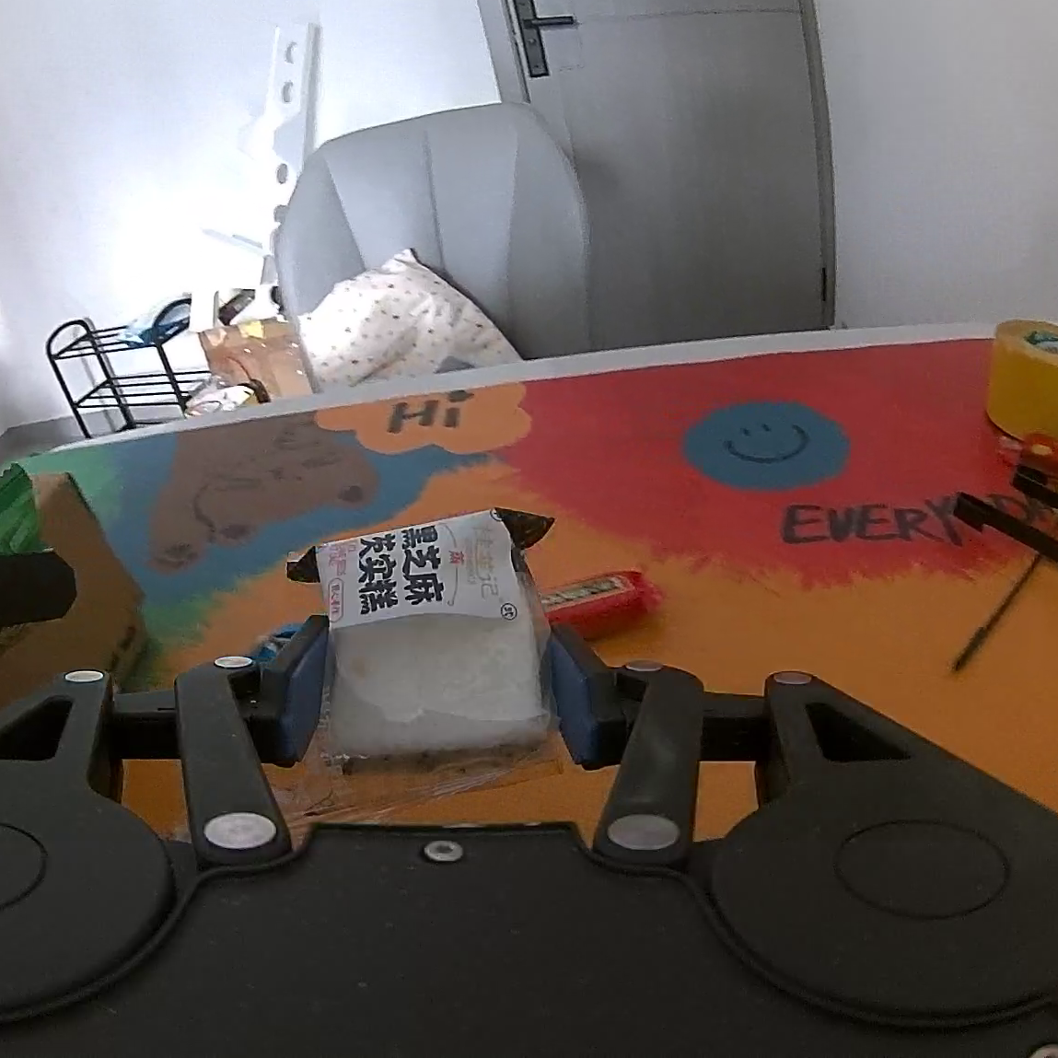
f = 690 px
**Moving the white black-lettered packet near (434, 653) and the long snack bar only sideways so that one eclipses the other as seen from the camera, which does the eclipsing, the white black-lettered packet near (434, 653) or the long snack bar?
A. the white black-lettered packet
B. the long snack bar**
A

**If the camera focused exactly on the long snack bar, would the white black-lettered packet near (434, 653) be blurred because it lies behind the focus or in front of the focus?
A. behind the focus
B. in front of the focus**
B

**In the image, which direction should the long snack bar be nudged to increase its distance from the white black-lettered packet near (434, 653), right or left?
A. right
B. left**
A

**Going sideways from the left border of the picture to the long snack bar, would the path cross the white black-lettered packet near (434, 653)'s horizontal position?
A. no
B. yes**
B

